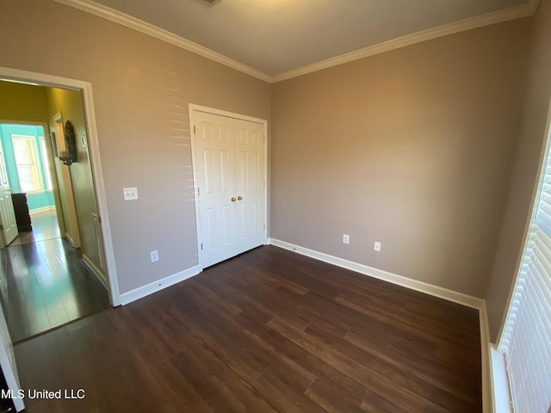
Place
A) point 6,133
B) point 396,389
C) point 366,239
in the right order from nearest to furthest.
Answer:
point 396,389
point 366,239
point 6,133

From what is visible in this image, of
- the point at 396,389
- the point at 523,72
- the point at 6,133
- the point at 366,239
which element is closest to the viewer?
the point at 396,389

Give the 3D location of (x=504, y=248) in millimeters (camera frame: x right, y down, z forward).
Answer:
(1822, 332, 1768)

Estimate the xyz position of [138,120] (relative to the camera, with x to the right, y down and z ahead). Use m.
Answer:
(-1.33, -0.83, 2.15)

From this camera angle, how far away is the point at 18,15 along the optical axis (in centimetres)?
153

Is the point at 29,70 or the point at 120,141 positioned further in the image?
the point at 120,141

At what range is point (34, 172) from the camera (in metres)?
6.13

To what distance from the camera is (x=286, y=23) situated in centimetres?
203

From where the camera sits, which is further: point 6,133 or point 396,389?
point 6,133

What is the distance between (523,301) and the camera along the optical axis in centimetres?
124

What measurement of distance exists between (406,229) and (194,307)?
2.42 meters

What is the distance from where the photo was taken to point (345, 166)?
9.32 ft

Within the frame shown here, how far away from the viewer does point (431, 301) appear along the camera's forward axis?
232 cm

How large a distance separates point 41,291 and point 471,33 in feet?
16.3

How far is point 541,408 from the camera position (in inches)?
31.4

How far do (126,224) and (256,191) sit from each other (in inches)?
72.6

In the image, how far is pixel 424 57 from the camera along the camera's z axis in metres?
2.20

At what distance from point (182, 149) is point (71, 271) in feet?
7.21

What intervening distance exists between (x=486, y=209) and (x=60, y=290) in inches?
176

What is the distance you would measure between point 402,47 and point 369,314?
2.71 metres

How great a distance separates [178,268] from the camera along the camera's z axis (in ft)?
8.79

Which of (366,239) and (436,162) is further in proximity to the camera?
(366,239)

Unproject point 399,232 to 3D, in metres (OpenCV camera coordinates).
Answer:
(1.42, 0.30, 2.54)
